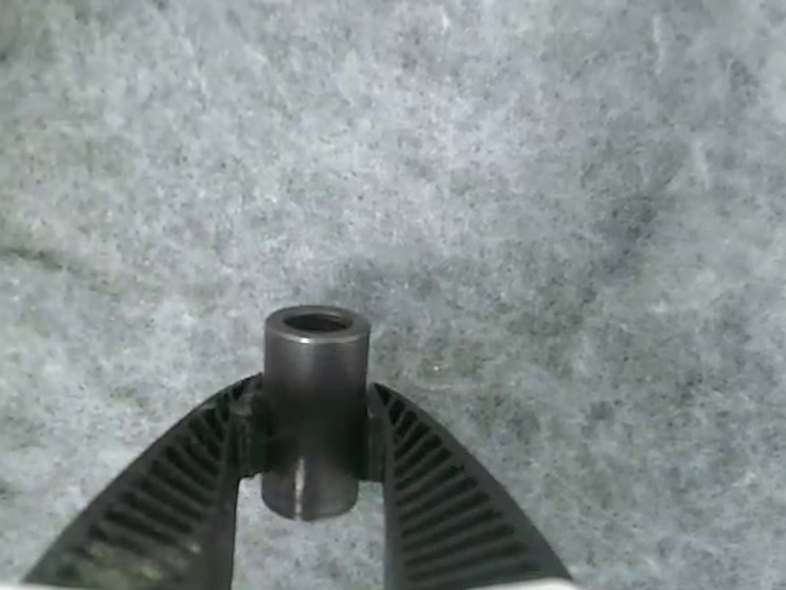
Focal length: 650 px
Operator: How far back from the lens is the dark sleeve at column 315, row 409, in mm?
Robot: Maybe 116 mm.
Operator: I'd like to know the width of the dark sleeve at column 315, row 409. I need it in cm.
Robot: Maybe 1.8 cm.
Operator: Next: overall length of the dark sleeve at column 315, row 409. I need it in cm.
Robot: It comes to about 4.0 cm.
